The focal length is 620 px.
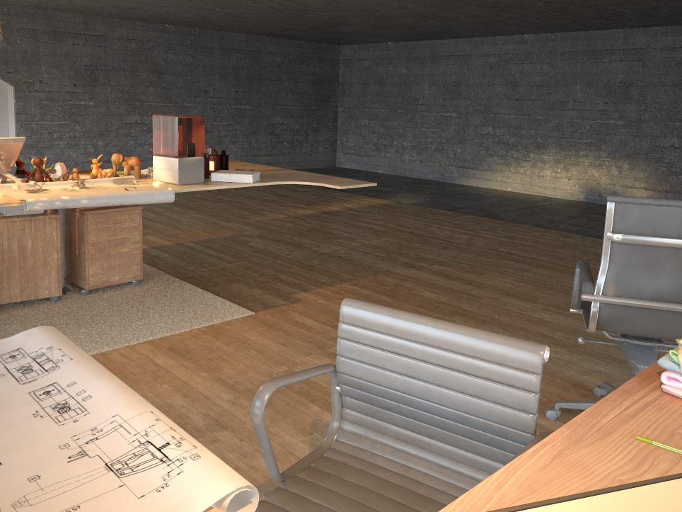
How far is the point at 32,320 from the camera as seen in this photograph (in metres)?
3.68

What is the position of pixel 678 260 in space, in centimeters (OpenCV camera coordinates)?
(124, 1, 230)

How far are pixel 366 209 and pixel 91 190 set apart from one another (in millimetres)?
4393

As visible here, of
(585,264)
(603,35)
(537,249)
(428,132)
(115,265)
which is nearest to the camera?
(585,264)

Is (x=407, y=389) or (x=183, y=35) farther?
(x=183, y=35)

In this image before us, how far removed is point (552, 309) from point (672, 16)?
5411 millimetres

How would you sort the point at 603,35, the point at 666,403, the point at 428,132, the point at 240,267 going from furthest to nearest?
the point at 428,132 → the point at 603,35 → the point at 240,267 → the point at 666,403

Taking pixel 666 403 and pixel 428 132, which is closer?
pixel 666 403

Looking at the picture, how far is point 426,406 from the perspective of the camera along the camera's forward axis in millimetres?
1410

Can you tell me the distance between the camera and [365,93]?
12.7m

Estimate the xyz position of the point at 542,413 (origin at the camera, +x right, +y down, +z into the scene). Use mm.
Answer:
(887, 685, 2823)

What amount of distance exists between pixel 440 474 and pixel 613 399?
1.33ft

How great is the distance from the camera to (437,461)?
57.0 inches

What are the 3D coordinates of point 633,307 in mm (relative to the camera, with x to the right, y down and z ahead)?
(1086, 190, 2346)

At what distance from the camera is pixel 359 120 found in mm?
12911

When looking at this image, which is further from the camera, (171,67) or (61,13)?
(171,67)

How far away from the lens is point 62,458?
1045mm

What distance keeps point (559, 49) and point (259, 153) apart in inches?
228

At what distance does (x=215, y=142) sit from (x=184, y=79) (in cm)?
128

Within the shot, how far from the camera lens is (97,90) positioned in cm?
971

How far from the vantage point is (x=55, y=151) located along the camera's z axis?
9500 millimetres

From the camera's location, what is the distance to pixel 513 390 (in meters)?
1.28

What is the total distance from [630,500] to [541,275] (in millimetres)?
4935
